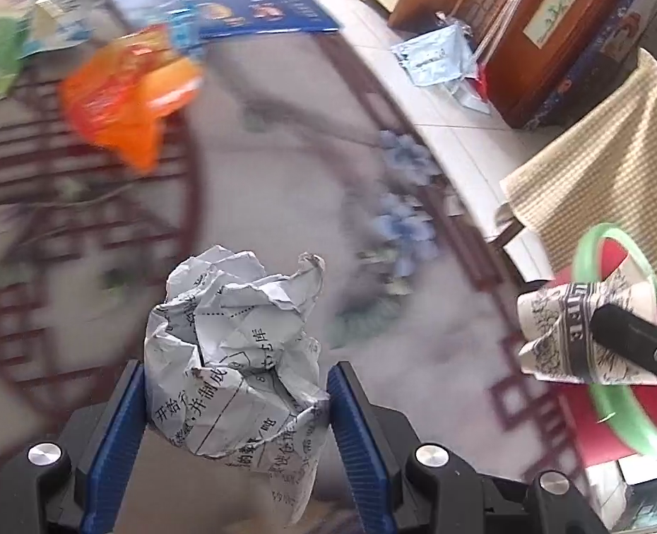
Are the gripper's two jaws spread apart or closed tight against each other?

The jaws are spread apart.

I'm wondering how far the small blue wrapper near (x=54, y=27) is from the crumpled paper ball near (x=235, y=348). Measure in millimeters. Digits only.

352

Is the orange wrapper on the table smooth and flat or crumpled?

Crumpled

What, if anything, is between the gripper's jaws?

A crumpled piece of printed paper is between the jaws.

